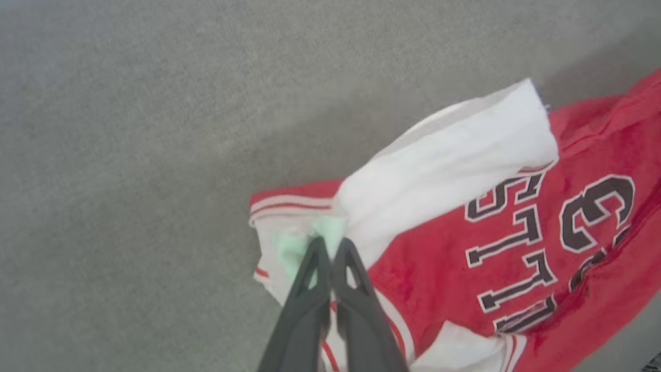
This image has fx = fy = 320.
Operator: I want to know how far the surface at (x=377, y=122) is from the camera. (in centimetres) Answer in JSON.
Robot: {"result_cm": 25.4}
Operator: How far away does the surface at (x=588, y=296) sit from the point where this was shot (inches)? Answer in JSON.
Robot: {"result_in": 9.9}
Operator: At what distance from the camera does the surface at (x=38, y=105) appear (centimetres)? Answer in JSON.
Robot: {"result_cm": 22.3}
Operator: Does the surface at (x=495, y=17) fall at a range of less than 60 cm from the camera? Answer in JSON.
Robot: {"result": true}
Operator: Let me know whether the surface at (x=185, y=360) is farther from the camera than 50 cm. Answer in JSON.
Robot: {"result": false}
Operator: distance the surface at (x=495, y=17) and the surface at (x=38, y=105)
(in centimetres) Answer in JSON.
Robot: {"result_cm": 39.4}
